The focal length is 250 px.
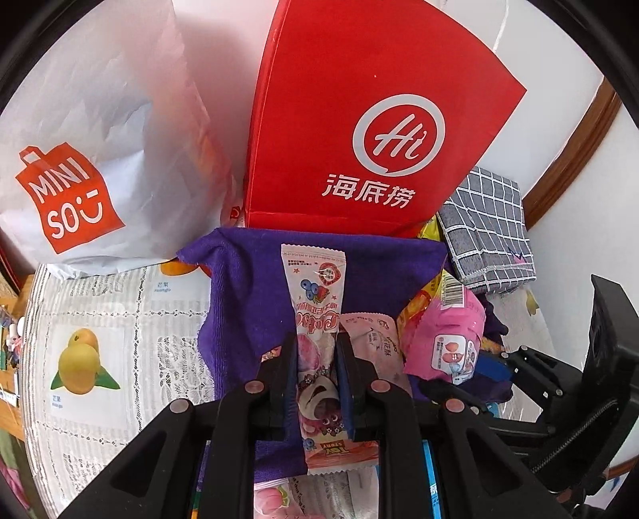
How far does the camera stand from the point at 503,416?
22.2 centimetres

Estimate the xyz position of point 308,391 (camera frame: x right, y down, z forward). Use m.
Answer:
(-0.003, 0.050, 0.099)

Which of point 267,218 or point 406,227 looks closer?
point 267,218

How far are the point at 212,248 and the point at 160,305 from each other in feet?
0.243

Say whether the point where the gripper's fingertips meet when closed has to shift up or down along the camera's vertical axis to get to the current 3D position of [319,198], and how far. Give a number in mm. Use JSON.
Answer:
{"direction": "up", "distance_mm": 108}

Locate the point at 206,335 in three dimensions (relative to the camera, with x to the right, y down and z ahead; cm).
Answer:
(-8.3, 4.5, 17.3)

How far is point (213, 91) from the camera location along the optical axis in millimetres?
190

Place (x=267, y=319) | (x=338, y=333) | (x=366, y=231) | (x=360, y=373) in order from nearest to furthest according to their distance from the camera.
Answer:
(x=360, y=373)
(x=338, y=333)
(x=267, y=319)
(x=366, y=231)

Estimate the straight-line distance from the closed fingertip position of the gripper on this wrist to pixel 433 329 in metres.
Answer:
0.077

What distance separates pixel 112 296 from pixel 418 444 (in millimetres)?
263

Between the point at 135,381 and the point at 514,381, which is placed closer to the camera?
the point at 514,381

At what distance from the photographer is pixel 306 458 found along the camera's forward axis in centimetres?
8.8

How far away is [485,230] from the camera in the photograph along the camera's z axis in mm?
321

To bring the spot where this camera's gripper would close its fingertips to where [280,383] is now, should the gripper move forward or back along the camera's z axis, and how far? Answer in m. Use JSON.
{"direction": "back", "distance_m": 0.051}

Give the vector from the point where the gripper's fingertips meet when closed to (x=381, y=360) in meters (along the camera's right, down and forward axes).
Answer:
(0.040, 0.014, 0.005)

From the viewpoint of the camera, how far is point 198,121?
0.487 ft

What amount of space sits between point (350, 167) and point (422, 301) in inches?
4.81

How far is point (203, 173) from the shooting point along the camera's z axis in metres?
0.171

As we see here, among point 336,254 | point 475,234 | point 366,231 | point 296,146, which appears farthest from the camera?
point 475,234

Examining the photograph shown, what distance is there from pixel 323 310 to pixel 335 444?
65 millimetres

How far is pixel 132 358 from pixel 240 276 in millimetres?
127

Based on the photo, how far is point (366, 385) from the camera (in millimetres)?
77

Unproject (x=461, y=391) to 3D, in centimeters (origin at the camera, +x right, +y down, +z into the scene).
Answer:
(9.6, 7.4, 12.6)

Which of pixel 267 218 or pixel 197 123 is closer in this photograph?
pixel 197 123

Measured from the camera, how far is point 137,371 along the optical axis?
0.157 m

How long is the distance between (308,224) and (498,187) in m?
0.415

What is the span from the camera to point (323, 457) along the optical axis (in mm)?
87
